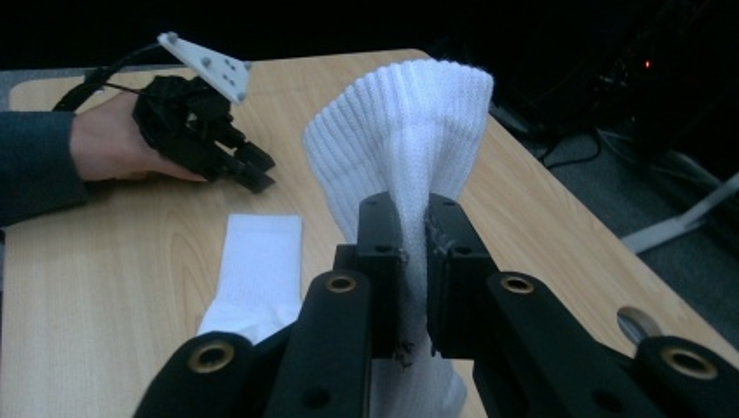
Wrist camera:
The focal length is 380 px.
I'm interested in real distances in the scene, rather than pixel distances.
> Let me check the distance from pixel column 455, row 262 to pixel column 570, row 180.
Just about 164.3 cm.
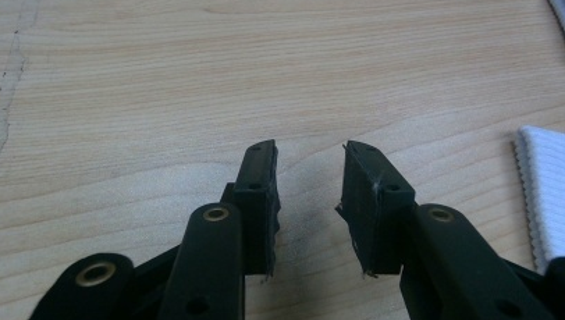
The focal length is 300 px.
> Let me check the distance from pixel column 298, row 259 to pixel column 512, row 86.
Just about 13.6 cm.
